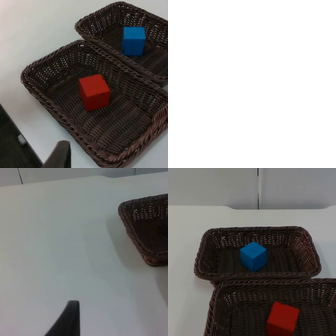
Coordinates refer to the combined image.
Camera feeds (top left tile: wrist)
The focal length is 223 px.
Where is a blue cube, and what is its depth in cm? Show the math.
Position in the image: (133, 41)
Edge pixels: (133, 26), (133, 55)
Size in the image = 55 - 26 = 29 px
Real size: about 7.0 cm
Depth = focal length * real size / size in the image = 223 * 7.0 / 29 = 53.8 cm
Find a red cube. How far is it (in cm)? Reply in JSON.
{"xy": [94, 92], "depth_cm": 42.9}
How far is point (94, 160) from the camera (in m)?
0.349
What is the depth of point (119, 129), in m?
0.432
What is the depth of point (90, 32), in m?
0.605
